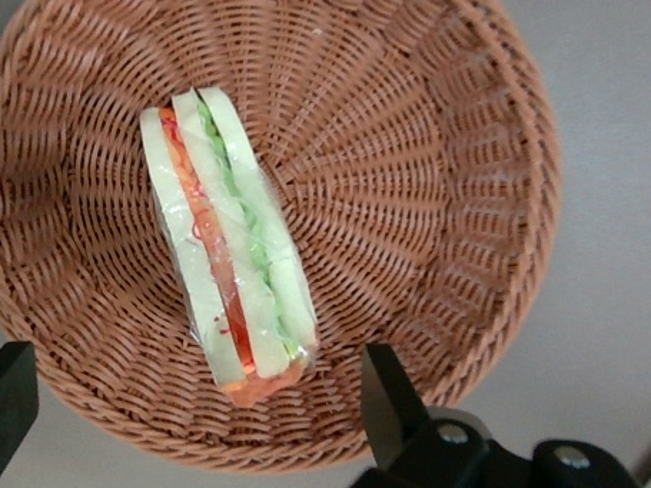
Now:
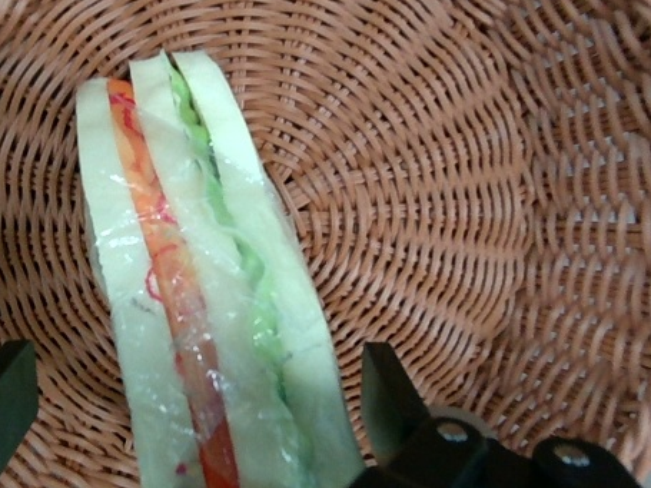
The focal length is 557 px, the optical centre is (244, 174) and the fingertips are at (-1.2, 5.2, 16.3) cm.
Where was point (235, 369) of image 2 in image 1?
[242, 272]
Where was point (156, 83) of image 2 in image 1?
[189, 110]
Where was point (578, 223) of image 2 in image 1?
[474, 182]
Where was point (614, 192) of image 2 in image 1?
[492, 160]
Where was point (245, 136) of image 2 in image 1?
[245, 142]
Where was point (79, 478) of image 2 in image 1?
[155, 364]
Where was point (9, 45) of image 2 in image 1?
[92, 87]
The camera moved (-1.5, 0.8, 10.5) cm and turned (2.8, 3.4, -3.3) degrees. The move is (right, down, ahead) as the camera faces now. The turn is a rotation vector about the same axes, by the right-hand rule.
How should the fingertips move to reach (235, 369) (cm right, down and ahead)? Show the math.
Match in image 1: (242, 272)
Lens distortion: small
Without the rotation = (242, 272) rotated by (-2.8, -3.4, 3.3) degrees = (202, 299)
Shift in y = 299 - 369 = -70 px
Pixels from centre = 299 - 174 = 125 px
Depth = (focal length × move down - pixels from centre × move ahead) / shift = (557 × 0.8 - 125 × 10.5) / (-70) = (445.6 - 1312.5) / (-70) = -866.9 / (-70) = 12.4 cm
Right of the camera = (x - centre x) × depth / focal length = (235 - 244) × 12.4 / 557 = -0.2 cm
Down from the camera = (y - centre y) × depth / focal length = (369 - 174) × 12.4 / 557 = 4.3 cm
From the fingertips = (right, down, depth) - fingertips = (-0.2, 4.3, 12.4) - (-1.2, 5.2, 16.3) = (1.0, -0.9, -3.9) cm
Is that point where the fingertips would close? maybe
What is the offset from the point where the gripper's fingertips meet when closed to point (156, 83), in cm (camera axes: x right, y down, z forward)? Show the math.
Match in image 1: (189, 110)
Lens distortion: small
Without the rotation = (189, 110) rotated by (-2.8, -3.4, 3.3) degrees = (159, 133)
Shift in y = 133 - 83 = 50 px
Pixels from centre = 133 - 174 = -41 px
Depth = (focal length × move down - pixels from centre × move ahead) / shift = (557 × 0.8 - (-41) × 10.5) / 50 = (445.6 - (-430.5)) / 50 = 876.1 / 50 = 17.5 cm
Right of the camera = (x - centre x) × depth / focal length = (156 - 244) × 17.5 / 557 = -2.8 cm
Down from the camera = (y - centre y) × depth / focal length = (83 - 174) × 17.5 / 557 = -2.9 cm
From the fingertips = (right, down, depth) - fingertips = (-2.8, -2.9, 17.5) - (-1.2, 5.2, 16.3) = (-1.6, -8.1, 1.2) cm
Is that point where the fingertips would close? no
